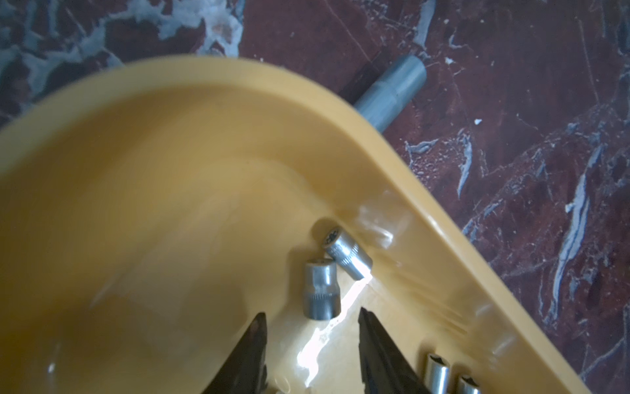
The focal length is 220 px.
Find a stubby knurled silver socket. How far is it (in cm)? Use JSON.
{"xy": [322, 297], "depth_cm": 10.0}
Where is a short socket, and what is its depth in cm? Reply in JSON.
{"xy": [340, 245], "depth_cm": 10.5}
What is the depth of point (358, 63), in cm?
12.3
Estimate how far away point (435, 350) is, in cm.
13.2
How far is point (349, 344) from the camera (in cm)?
12.1
